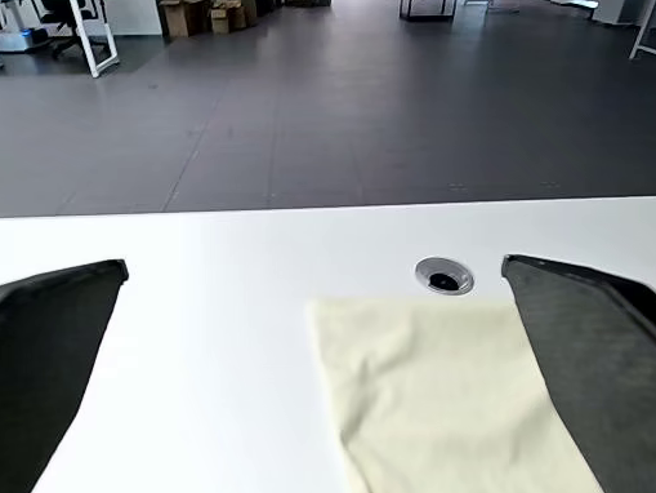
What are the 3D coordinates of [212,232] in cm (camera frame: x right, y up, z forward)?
(-15.0, 1.7, 51.3)

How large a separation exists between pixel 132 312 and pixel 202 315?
7.2 centimetres

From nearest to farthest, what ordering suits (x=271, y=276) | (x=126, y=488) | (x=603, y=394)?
1. (x=603, y=394)
2. (x=126, y=488)
3. (x=271, y=276)

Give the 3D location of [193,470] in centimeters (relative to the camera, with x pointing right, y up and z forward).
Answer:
(-9.3, -15.6, 27.0)

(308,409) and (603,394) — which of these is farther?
(308,409)

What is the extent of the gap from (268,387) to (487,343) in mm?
202

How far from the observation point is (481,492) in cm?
24.7

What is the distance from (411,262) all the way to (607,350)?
0.401 metres

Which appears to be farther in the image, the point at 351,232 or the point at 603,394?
the point at 351,232

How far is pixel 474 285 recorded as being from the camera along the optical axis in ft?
1.379

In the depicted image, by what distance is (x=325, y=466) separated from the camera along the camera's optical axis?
26.7cm

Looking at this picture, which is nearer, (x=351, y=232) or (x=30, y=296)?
(x=30, y=296)

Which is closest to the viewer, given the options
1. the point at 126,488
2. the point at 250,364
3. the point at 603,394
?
the point at 603,394

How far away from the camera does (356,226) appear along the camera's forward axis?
522 millimetres

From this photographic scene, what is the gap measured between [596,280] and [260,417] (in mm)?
284

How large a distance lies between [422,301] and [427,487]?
186 millimetres

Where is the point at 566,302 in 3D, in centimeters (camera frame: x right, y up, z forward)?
(4.5, -1.1, 7.2)

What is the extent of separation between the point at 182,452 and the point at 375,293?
8.96 inches

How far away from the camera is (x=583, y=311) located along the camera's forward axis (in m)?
0.067

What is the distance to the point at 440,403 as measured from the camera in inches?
11.93

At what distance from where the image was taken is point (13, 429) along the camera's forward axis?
0.063 meters

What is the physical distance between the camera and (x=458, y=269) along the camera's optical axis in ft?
1.458

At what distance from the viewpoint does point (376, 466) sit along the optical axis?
0.869 feet
